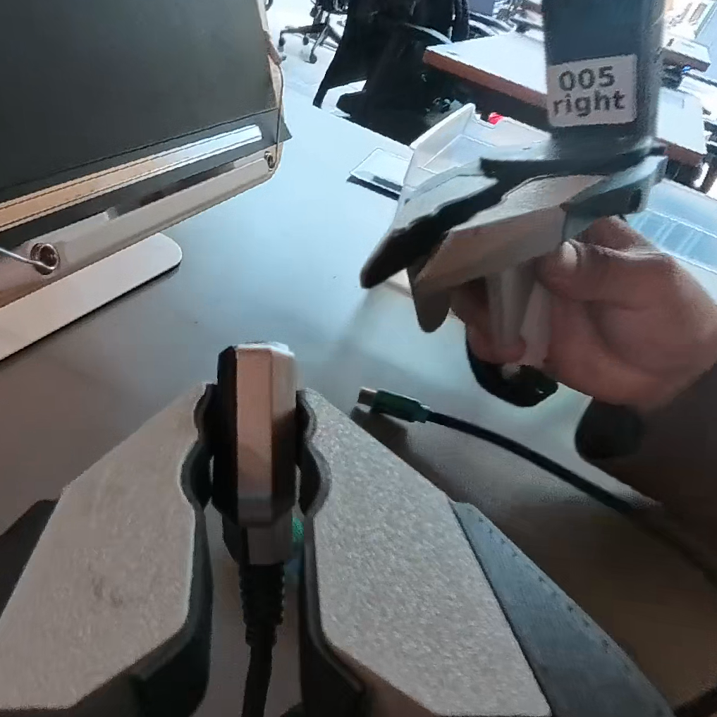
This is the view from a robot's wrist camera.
excess range of pixel 328,357 relative to pixel 213,376: 0.059 m
camera depth of pixel 260,458: 0.113 m
dist pixel 328,357 to pixel 690,560: 0.241 m
